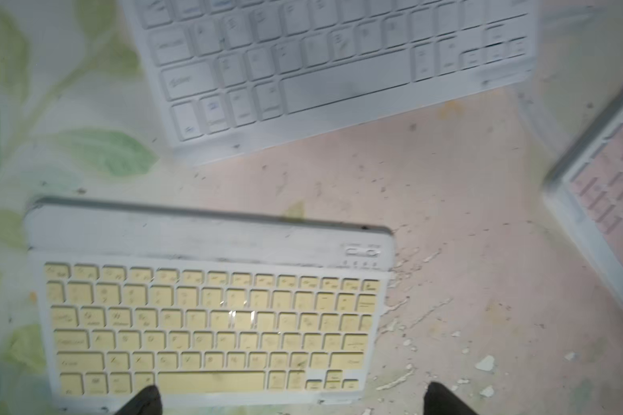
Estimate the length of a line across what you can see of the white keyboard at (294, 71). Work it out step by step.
True size ≈ 24.8 cm
Edge pixels: (146, 71), (529, 71)
Apparent size = 529 - 146 = 383 px
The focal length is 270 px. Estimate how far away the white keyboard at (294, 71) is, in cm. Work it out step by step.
Depth = focal length · true size / apparent size = 270 · 24.8 / 383 = 17.5 cm
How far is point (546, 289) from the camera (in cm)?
24.3
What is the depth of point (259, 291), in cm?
20.0
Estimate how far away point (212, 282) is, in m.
0.193
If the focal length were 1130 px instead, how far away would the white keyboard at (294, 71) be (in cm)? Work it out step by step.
Depth = focal length · true size / apparent size = 1130 · 24.8 / 383 = 73.2 cm
